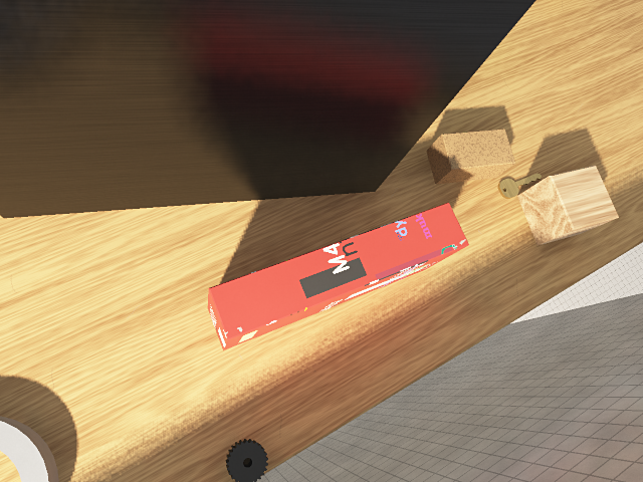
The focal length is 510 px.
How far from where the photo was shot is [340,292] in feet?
1.150

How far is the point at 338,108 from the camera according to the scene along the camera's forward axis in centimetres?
31.5

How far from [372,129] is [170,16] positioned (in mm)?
166

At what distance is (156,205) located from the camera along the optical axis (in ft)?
1.381

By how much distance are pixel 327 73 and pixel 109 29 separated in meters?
0.110

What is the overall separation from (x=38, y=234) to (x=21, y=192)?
5.2 centimetres

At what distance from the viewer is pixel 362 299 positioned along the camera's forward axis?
1.448 feet

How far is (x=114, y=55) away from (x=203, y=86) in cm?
4.8

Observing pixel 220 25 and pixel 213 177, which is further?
pixel 213 177

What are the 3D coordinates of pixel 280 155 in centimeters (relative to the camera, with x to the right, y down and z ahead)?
(-2.9, -6.2, 36.6)

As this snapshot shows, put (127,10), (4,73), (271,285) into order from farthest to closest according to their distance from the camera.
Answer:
(271,285) > (4,73) > (127,10)

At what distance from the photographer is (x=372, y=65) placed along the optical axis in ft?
0.904

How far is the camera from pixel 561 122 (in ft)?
1.792

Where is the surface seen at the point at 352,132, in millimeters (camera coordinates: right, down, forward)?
(21, -74, 348)

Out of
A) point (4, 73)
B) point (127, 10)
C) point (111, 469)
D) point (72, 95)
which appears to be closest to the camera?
point (127, 10)

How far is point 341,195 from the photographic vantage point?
1.526 ft

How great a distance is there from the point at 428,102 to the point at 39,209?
11.75 inches

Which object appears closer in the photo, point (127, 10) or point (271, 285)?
point (127, 10)

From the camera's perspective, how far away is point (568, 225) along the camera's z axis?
0.451 meters

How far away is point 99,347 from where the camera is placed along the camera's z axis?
0.386 metres

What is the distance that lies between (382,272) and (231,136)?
13.9 cm

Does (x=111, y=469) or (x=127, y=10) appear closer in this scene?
(x=127, y=10)

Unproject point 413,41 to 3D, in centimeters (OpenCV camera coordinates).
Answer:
(4.7, -10.2, 26.0)
